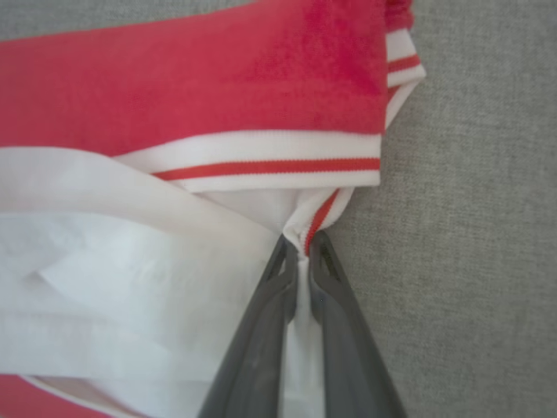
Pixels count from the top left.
The camera sees the point at (370, 209) at a depth of 3.6 inches.
A string stretched from the point at (207, 222) to the point at (370, 209) would measure 2.1 inches.
Between the point at (408, 249) and the point at (99, 24), the one that comes first in depth is the point at (408, 249).
The depth of the point at (207, 222) is 3.8 inches.
The camera's distance to the point at (444, 352) comes out to 3.5 inches.
The point at (469, 69) sits 3.4 inches from the camera.
